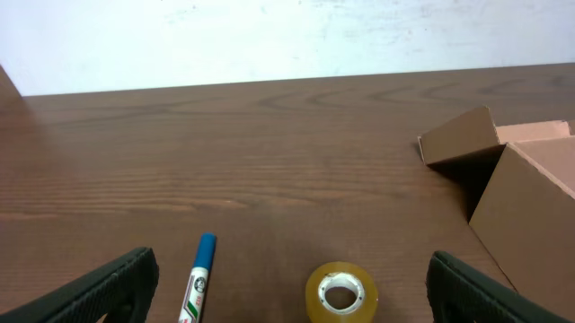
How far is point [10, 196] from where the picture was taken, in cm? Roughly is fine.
Approx. 37 centimeters.
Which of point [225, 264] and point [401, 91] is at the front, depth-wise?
Point [225, 264].
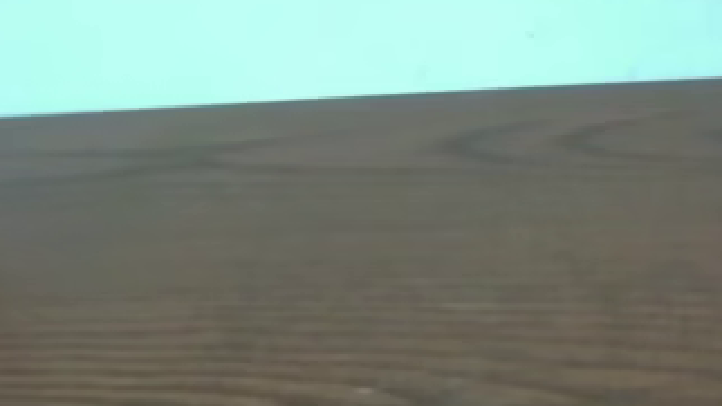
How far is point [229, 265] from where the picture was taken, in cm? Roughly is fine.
Approx. 45 centimeters.
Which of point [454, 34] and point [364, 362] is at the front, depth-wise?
Point [364, 362].
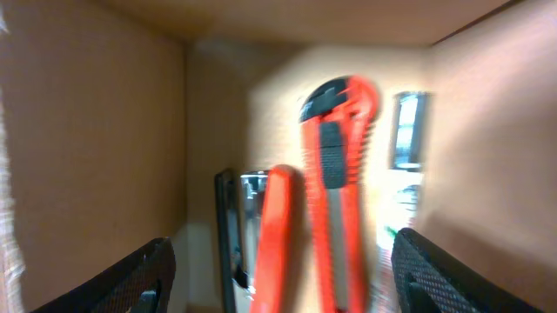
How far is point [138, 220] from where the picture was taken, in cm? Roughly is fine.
Approx. 13 centimeters.
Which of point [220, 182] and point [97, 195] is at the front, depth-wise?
Point [97, 195].
